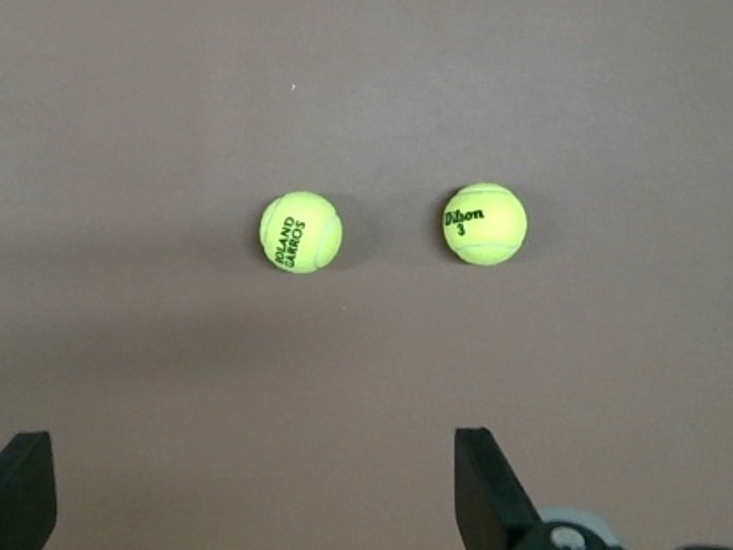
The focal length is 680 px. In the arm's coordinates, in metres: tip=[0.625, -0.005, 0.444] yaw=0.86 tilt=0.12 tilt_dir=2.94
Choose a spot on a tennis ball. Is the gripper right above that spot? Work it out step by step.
Tennis ball: at (302, 230)
Going straight down, the gripper lands at: (310, 261)
Error right in the picture ≈ -0.006 m
Error up in the picture ≈ 0.025 m
Picture right, in the arm's axes = (cos(yaw), sin(yaw)) = (cos(0.86), sin(0.86)) = (0.652, 0.758)
Picture up, in the arm's axes = (-sin(yaw), cos(yaw)) = (-0.758, 0.652)
Move = error right · picture right + error up · picture up = -0.006 · (0.652, 0.758) + 0.025 · (-0.758, 0.652) = (-0.023, 0.012) m
Goal = tip + move = (0.625, -0.005) + (-0.023, 0.012) = (0.602, 0.007) m
Distance to move = √((-0.023)² + 0.012²) = 0.026 m
Lined up (within 0.02 m)? 0.026 ≥ 0.02, so no
